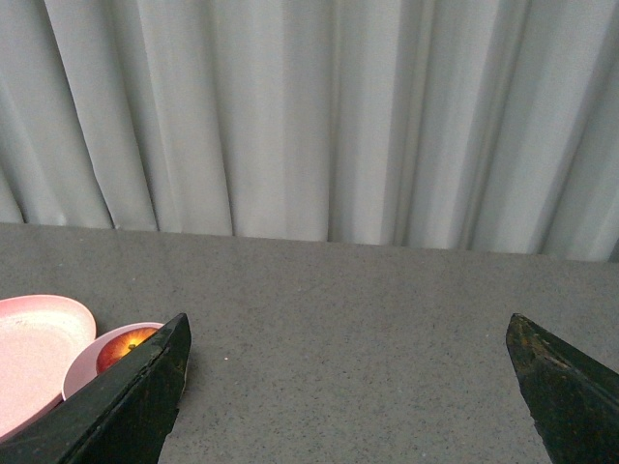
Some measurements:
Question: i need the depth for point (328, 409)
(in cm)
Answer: 40.1 cm.

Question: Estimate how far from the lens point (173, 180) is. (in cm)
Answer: Somewhere near 64.7 cm.

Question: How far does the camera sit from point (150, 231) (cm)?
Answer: It's 71.8 cm away.

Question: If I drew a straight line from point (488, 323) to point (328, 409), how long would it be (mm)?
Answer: Straight line: 251 mm.

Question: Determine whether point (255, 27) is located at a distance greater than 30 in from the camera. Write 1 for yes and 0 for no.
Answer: 0

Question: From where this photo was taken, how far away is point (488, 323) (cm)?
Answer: Roughly 50.7 cm.

